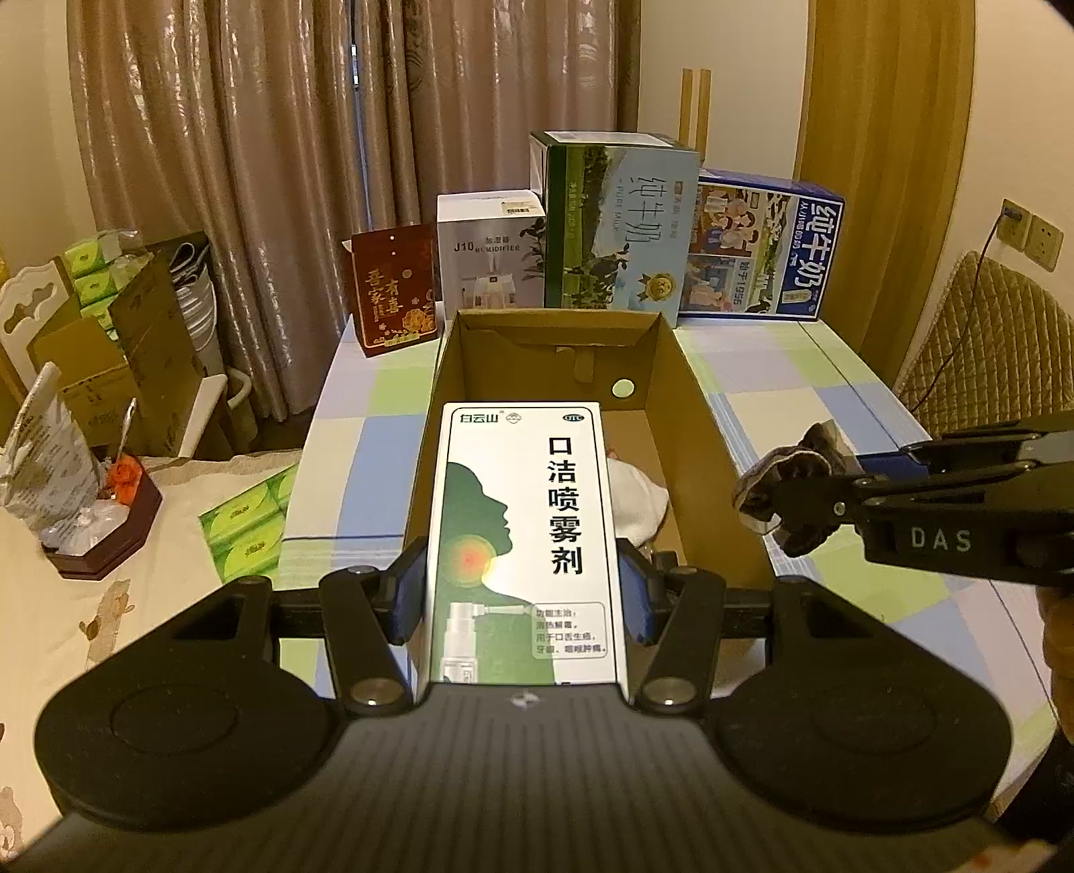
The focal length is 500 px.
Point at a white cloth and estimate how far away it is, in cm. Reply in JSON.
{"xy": [642, 500], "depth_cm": 42.4}
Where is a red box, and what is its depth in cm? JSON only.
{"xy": [397, 295], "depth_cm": 62.5}
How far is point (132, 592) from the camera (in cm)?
63.4
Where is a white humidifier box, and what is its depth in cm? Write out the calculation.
Location: (491, 252)
Opposite edges: (438, 257), (542, 250)
Size in the image = sqrt((542 - 438)^2 + (257 - 250)^2) = 104 px
True size: about 13.1 cm
Distance from the camera = focal length * true size / size in the image = 500 * 13.1 / 104 = 63.0 cm
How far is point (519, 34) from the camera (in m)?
1.103
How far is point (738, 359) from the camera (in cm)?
66.6
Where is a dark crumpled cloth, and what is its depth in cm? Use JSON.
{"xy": [801, 537], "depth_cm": 18.2}
